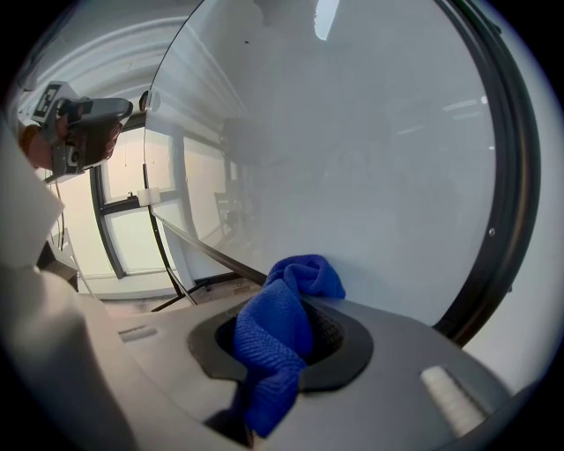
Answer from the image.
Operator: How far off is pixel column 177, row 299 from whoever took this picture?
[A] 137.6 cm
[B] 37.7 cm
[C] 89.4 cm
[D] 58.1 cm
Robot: C
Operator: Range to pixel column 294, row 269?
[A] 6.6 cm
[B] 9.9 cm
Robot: B
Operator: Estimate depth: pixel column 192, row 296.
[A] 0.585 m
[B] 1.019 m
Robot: B
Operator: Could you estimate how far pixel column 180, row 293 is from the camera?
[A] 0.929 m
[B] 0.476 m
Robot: A
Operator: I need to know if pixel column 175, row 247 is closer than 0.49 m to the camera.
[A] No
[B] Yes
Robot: A
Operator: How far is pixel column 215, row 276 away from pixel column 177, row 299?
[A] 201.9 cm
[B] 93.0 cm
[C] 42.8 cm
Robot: C
